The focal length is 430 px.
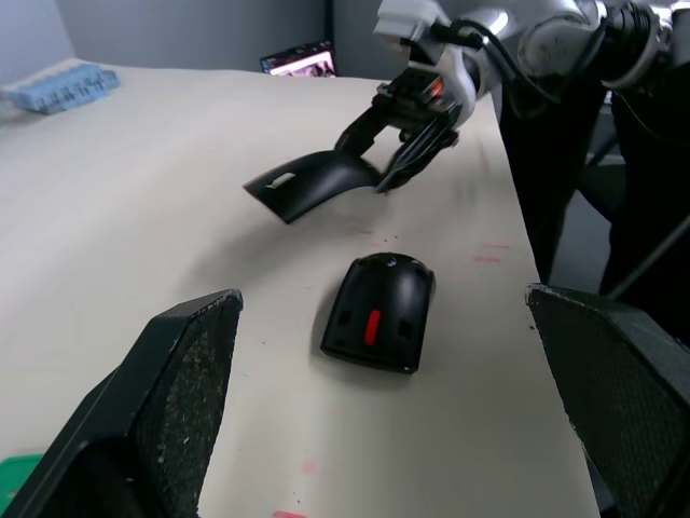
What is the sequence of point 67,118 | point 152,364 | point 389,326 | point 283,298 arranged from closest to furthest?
point 152,364 < point 389,326 < point 283,298 < point 67,118

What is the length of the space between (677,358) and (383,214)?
325mm

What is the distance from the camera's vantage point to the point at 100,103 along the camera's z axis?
2.135 feet

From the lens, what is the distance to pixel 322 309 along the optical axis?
0.941 ft

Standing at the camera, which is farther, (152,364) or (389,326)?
(389,326)

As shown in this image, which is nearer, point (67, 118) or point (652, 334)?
point (652, 334)

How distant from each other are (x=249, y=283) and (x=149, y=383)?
0.820 feet

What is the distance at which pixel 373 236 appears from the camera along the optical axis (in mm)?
355

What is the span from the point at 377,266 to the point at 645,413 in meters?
0.219

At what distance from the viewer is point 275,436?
0.211 metres

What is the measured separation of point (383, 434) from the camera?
212 mm

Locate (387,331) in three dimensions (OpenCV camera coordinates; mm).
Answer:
(25, 41, 241)

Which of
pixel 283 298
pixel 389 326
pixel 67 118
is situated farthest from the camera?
pixel 67 118

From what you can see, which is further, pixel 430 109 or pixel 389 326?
pixel 430 109

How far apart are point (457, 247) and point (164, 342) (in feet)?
0.991

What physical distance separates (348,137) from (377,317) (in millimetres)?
170

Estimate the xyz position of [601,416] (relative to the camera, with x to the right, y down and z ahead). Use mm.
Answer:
(46, 28, 74)

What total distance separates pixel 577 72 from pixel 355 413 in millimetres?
326

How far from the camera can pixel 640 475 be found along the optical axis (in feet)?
0.210

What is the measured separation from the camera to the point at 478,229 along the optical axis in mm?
365

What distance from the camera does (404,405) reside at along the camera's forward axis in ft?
0.743

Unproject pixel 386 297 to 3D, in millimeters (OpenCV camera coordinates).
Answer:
(26, 23, 258)

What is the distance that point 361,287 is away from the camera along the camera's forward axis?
0.872ft
